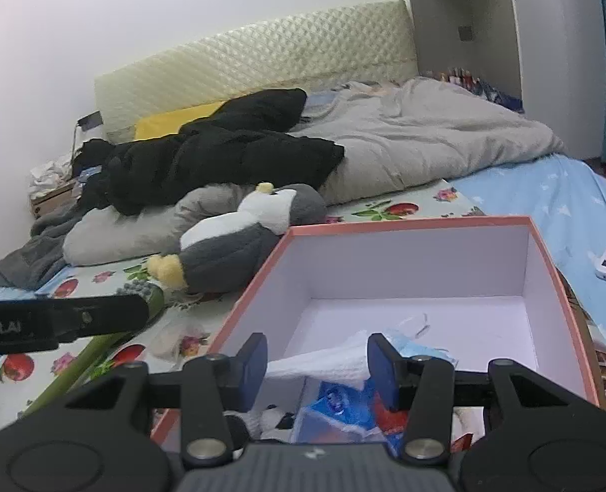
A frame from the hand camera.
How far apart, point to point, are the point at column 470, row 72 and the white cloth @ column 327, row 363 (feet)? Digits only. 7.0
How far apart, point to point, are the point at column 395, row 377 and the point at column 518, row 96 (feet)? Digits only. 6.8
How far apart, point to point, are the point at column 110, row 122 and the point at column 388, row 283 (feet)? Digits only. 6.9
